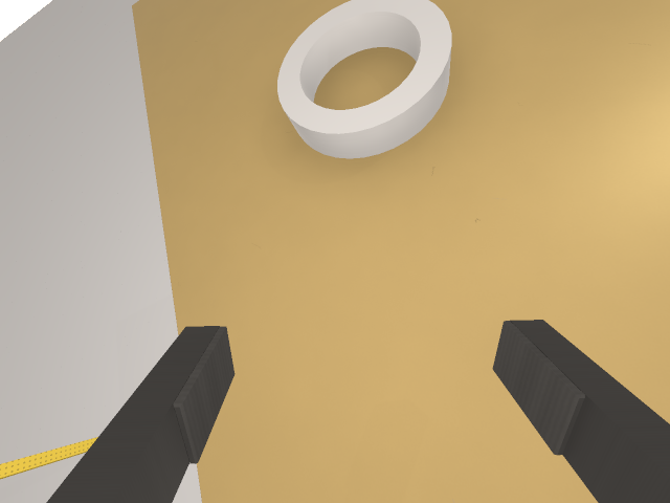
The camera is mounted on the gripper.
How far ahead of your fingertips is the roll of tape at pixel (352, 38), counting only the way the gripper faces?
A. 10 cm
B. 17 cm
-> B
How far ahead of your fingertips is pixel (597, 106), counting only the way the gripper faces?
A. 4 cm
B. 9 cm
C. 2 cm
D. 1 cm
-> B
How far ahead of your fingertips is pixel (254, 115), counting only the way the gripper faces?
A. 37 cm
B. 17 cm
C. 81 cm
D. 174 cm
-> B
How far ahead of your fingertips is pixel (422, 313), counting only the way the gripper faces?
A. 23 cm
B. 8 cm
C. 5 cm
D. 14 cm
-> C
